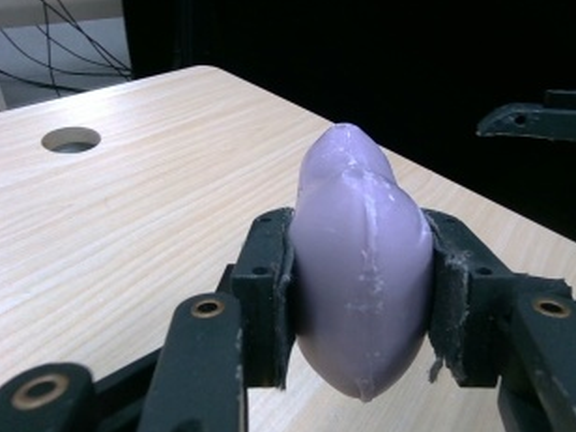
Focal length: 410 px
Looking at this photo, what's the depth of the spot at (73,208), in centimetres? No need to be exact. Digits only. 34
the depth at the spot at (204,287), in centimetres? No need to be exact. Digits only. 29
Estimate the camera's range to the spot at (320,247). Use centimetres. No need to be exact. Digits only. 8
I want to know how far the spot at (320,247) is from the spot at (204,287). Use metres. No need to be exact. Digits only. 0.22
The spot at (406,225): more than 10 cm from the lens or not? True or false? false
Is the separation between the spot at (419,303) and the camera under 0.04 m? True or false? false
